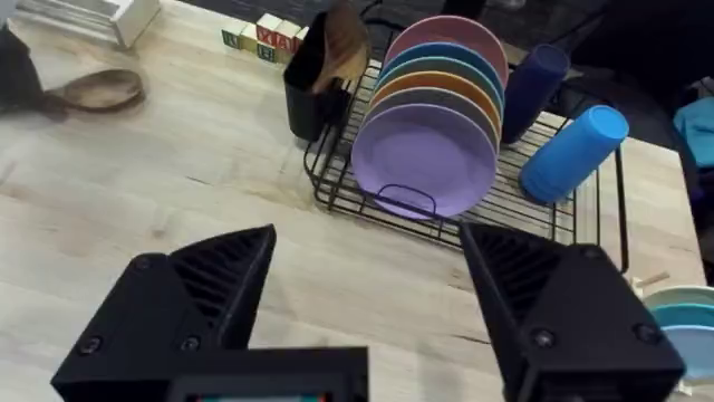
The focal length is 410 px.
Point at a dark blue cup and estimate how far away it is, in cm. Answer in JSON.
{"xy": [537, 77], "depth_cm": 52.9}
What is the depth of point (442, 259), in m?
0.54
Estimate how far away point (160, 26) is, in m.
0.66
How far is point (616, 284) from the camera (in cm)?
14.2
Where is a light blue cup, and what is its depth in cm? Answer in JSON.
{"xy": [571, 155], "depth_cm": 51.7}
